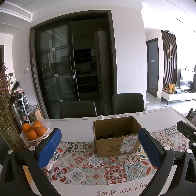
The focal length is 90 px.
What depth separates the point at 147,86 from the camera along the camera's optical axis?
3.589 meters

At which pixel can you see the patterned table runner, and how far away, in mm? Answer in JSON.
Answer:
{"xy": [94, 167], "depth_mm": 371}

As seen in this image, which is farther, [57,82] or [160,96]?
[160,96]

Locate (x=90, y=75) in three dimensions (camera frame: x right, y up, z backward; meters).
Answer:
(-0.283, 0.825, -3.371)

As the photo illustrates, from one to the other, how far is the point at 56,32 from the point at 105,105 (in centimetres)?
179.9

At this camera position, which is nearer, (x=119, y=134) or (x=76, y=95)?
(x=119, y=134)

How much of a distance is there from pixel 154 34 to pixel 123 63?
2263 mm

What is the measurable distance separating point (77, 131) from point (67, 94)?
1211mm

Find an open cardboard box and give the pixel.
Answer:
[116, 136]

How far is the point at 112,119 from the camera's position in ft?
1.669

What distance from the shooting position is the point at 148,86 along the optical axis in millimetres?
3596

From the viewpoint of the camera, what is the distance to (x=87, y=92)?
3552 millimetres

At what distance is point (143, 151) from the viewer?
416mm

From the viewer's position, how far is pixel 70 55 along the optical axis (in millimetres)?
1459

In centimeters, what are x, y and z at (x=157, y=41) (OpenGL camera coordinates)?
(192.9, 188.2, -217.5)

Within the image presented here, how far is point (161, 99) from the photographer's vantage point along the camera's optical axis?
2.514 metres

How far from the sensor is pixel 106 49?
155.9cm

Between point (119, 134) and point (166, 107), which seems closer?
point (119, 134)

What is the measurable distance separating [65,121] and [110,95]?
4.120 ft
